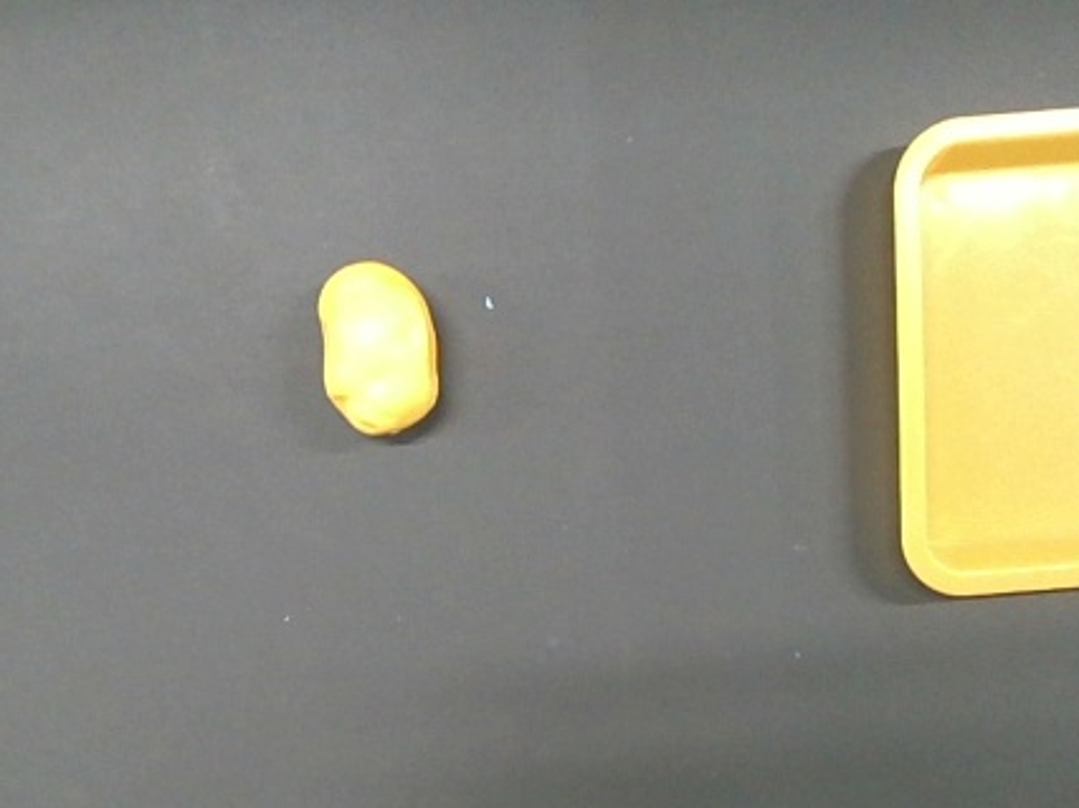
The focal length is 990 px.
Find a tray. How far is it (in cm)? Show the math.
Location: (1065, 241)
Edge pixels: (1063, 110), (1073, 586)
Size in pixels = √((1073 - 1063)² + (586 - 110)²) = 476 px
Actual size ≈ 26.2 cm
Depth = focal length · actual size / size in pixels = 990 · 26.2 / 476 = 54.5 cm
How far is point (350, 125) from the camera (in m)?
0.556
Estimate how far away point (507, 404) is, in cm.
57.5
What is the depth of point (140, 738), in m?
0.602
